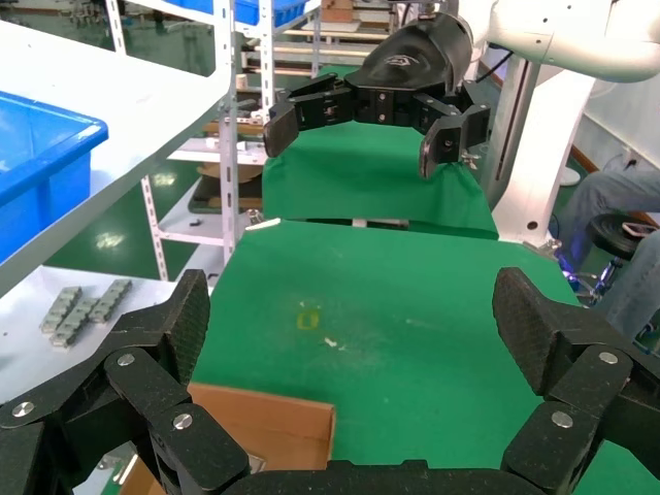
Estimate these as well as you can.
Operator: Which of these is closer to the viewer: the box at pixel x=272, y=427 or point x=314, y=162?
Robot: box at pixel x=272, y=427
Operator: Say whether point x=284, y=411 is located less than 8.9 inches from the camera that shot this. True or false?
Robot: False
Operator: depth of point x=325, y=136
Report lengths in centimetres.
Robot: 144.7
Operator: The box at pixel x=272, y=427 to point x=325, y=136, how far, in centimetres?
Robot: 110.0
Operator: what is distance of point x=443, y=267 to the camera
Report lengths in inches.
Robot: 34.6
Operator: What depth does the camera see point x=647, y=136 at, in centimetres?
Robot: 296.2
